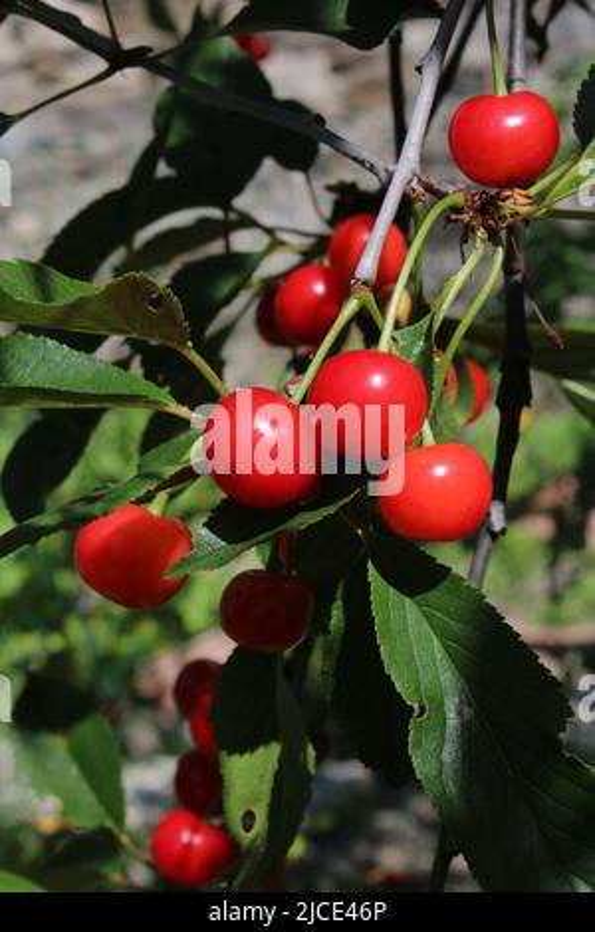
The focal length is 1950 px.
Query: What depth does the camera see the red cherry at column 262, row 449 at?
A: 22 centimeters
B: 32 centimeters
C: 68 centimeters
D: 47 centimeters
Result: B: 32 centimeters
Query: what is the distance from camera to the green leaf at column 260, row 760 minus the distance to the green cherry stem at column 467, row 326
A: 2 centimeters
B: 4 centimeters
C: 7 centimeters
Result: C: 7 centimeters
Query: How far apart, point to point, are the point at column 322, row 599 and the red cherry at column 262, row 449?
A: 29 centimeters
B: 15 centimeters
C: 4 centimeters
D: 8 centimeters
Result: D: 8 centimeters
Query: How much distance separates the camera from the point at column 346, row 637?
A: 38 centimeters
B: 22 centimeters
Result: A: 38 centimeters
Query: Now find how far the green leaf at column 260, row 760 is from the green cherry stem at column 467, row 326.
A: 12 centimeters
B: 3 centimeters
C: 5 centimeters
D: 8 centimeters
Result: A: 12 centimeters
